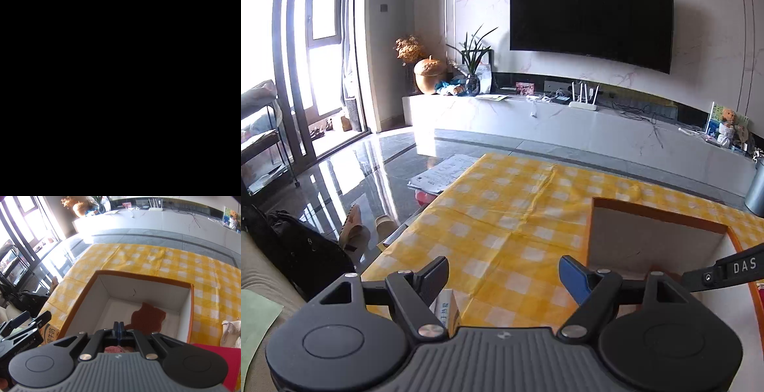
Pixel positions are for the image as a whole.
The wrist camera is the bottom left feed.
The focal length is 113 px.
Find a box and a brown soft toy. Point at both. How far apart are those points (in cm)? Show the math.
Box: at (84, 298), depth ≈ 23.4 cm
Brown soft toy: at (148, 318), depth ≈ 24.8 cm
Difference in the image plane ≈ 14.8 cm
Depth difference = 24.8 − 23.4 = 1.4 cm
Total distance = √(difference in the image plane² + depth difference²) = √(14.8² + 1.4²) = 14.9 cm
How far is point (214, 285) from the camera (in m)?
0.28
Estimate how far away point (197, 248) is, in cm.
97.2
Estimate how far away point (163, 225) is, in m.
1.22
